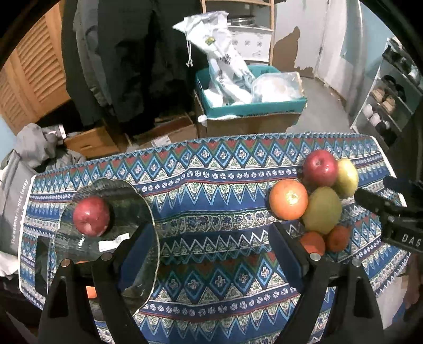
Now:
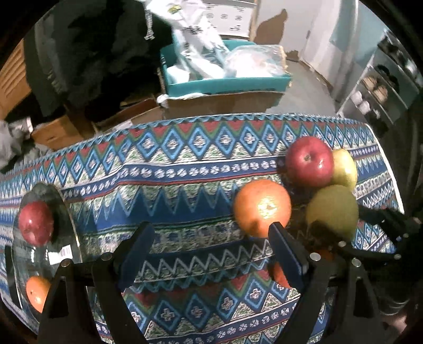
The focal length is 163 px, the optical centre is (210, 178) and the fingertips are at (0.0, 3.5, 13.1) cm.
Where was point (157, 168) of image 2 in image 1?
[213, 172]
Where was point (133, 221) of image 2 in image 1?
[198, 208]
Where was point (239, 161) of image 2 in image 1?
[270, 168]
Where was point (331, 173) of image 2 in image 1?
[336, 176]
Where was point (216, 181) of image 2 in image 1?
[255, 182]
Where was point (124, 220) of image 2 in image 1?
[191, 207]
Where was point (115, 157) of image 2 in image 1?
[176, 163]
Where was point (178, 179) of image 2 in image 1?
[229, 180]
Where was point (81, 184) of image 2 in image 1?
[142, 183]
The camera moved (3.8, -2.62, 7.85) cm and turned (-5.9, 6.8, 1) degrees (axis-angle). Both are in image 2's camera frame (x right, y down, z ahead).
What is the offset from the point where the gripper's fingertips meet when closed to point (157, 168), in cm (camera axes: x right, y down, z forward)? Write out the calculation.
In image 1: (213, 172)
Lens distortion: too large to triangulate
Estimated depth ≈ 19.3 cm
Right of the camera ≈ -6.6 cm
Down from the camera ≈ -1.2 cm
From the fingertips = (right, down, depth) − fingertips = (-6.6, -1.2, 19.3) − (0.0, 3.5, 13.1) = (-6.6, -4.7, 6.2) cm
Between the fingers? no
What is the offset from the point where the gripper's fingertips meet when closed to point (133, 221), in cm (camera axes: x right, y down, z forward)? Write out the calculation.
In image 1: (198, 208)
Lens distortion: too large to triangulate
Estimated depth ≈ 15.8 cm
Right of the camera ≈ -8.3 cm
Down from the camera ≈ 4.7 cm
From the fingertips = (right, down, depth) − fingertips = (-8.3, 4.7, 15.8) − (0.0, 3.5, 13.1) = (-8.3, 1.2, 2.7) cm
Between the fingers? no
